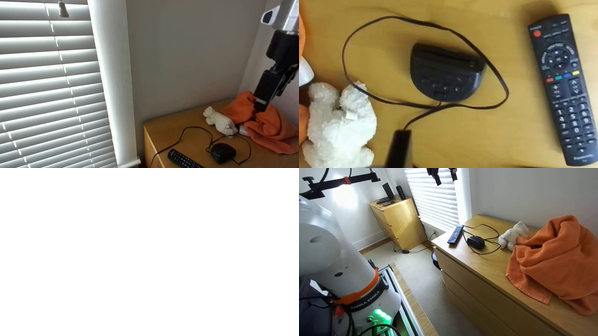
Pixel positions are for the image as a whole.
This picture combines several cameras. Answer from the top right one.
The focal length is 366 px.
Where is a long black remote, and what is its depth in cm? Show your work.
Location: (565, 89)
Edge pixels: (546, 96), (585, 86)
Span in pixels = sqrt((585 - 546)^2 + (96 - 86)^2) = 40 px
Physical span ≈ 4.8 cm
Depth = focal length * physical span / span in pixels = 366 * 4.8 / 40 = 43.9 cm
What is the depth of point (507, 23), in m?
0.465
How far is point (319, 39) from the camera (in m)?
0.512
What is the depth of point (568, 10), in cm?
44.8
